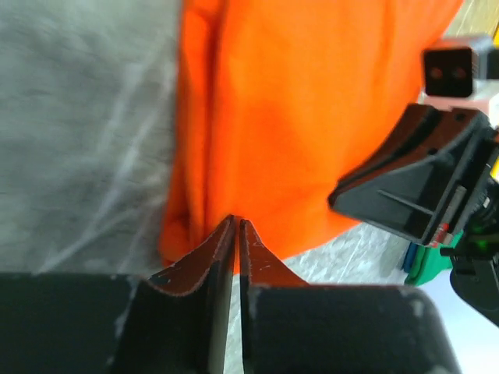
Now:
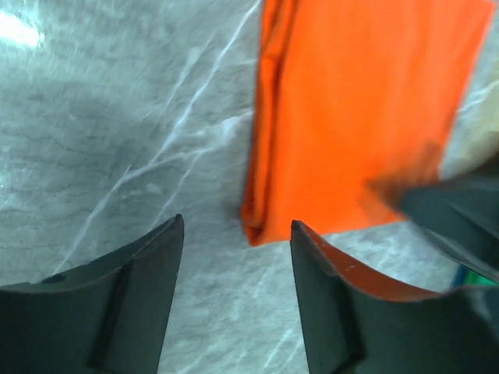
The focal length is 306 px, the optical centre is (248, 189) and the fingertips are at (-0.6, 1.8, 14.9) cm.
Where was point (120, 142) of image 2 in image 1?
[34, 221]
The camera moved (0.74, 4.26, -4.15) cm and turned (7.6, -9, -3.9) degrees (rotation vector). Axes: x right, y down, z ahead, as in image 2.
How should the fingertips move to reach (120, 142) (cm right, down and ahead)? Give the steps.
Match in image 1: (34, 221)
Lens distortion: small
Without the rotation = (34, 221) rotated by (-7.6, 9, 3.9) degrees = (93, 246)
Parallax in y = 246 - 142 = 104 px
Pixels from centre = 246 - 189 = 57 px
Depth = (focal length * move down - pixels from centre * move ahead) / parallax = (306 * 4.26 - 57 * (-4.15)) / 104 = (1303.56 - (-236.55)) / 104 = 1540.11 / 104 = 14.8 cm
Right of the camera = (x - centre x) * depth / focal length = (120 - 248) * 14.8 / 306 = -6.2 cm
Down from the camera = (y - centre y) * depth / focal length = (142 - 189) * 14.8 / 306 = -2.3 cm
Offset = (right, down, depth) - fingertips = (-6.2, -2.3, 14.8) - (-0.6, 1.8, 14.9) = (-5.6, -4.1, -0.1) cm
Between the fingers? no
